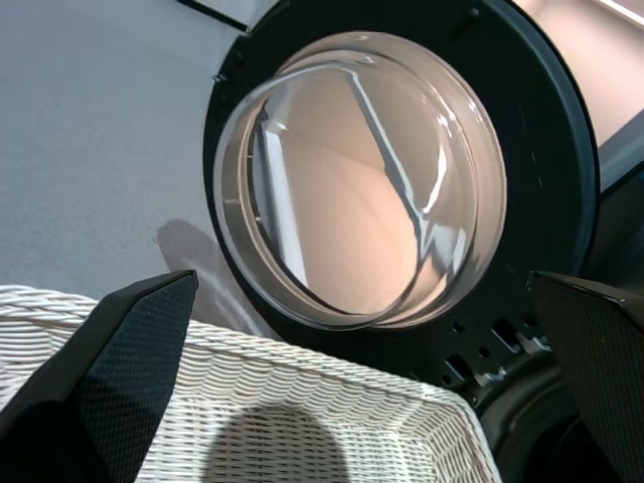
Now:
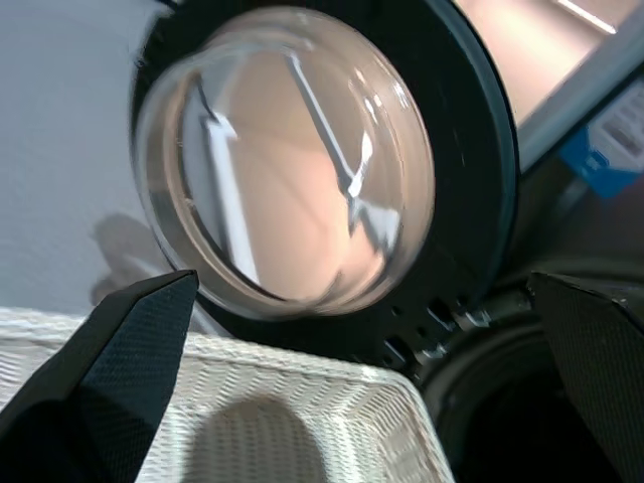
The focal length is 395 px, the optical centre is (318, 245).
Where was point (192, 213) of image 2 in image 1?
[258, 225]
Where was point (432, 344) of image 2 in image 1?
[494, 366]
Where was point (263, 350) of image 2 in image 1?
[328, 358]
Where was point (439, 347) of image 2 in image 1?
[501, 370]
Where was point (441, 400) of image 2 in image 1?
[500, 425]
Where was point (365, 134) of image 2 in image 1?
[441, 149]
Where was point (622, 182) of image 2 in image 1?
out of view
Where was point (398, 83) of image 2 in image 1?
[471, 97]
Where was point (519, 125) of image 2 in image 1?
[600, 142]
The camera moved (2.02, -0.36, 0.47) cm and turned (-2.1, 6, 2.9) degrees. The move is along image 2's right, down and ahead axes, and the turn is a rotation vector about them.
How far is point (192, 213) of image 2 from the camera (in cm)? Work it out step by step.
In image 1: (258, 225)
Lens distortion: small
Corrected for the turn = (258, 225) rotated by (2.1, -6, -2.9) degrees = (213, 214)
Disparity in x = 213 - 192 = 21 px
Pixels from centre = 213 - 318 = -105 px
Depth = (focal length * move right - pixels from centre * move ahead) / disparity = (395 * 2.02 - (-105) * 0.47) / 21 = (797.9 - (-49.35)) / 21 = 847.25 / 21 = 40.3 cm
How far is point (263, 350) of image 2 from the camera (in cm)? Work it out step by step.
In image 1: (328, 358)
Lens distortion: small
Corrected for the turn = (328, 358) rotated by (2.1, -6, -2.9) degrees = (292, 343)
Disparity in x = 292 - 263 = 29 px
Pixels from centre = 292 - 318 = -26 px
Depth = (focal length * move right - pixels from centre * move ahead) / disparity = (395 * 2.02 - (-26) * 0.47) / 29 = (797.9 - (-12.22)) / 29 = 810.12 / 29 = 27.9 cm
